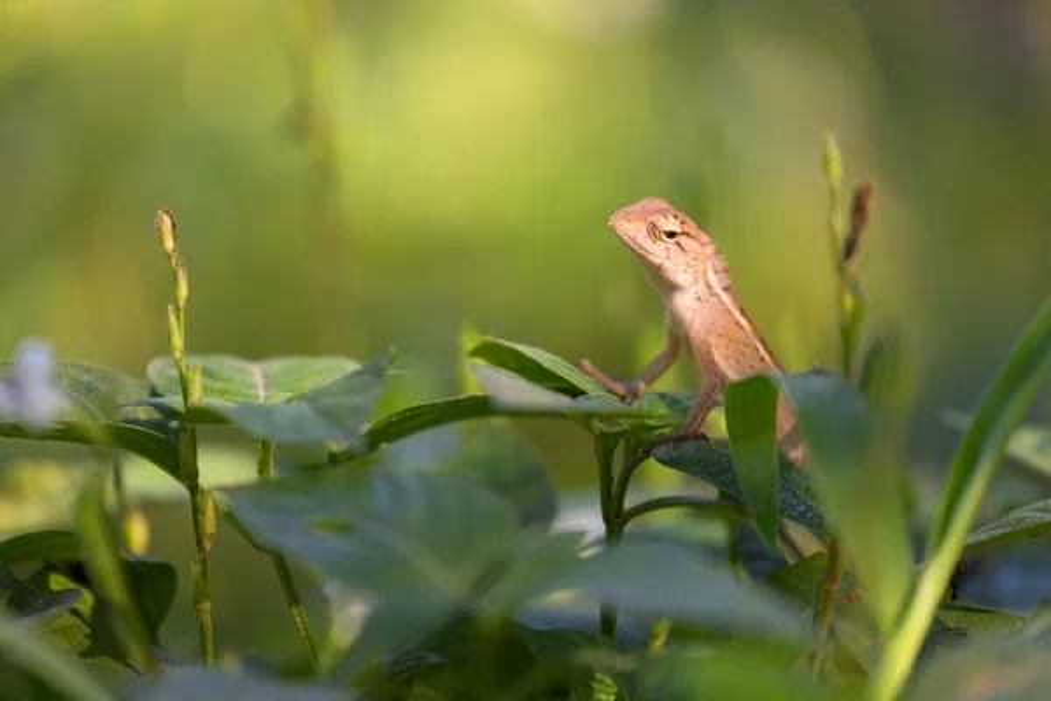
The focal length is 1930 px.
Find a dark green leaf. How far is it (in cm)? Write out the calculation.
Position in the image: (857, 486)
Edges: (815, 370), (899, 612)
Size in pixels = √((899 - 815)² + (612 - 370)²) = 256 px
Actual size ≈ 4.1 cm
Distance = focal length · actual size / size in pixels = 1930 · 4.1 / 256 = 30.9 cm
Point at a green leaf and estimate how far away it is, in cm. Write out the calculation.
Position in the image: (636, 586)
Edges: (507, 568), (797, 614)
Size in pixels = √((797 - 507)² + (614 - 568)²) = 294 px
Actual size ≈ 4.3 cm
Distance = focal length · actual size / size in pixels = 1930 · 4.3 / 294 = 28.2 cm
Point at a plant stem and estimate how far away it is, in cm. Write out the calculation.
Position in the image: (200, 519)
Edges: (190, 368), (207, 663)
Size in pixels = √((207 - 190)² + (663 - 368)²) = 295 px
Actual size ≈ 5.3 cm
Distance = focal length · actual size / size in pixels = 1930 · 5.3 / 295 = 34.7 cm
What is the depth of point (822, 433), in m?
0.310
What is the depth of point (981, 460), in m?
0.318
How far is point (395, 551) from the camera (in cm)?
29.4
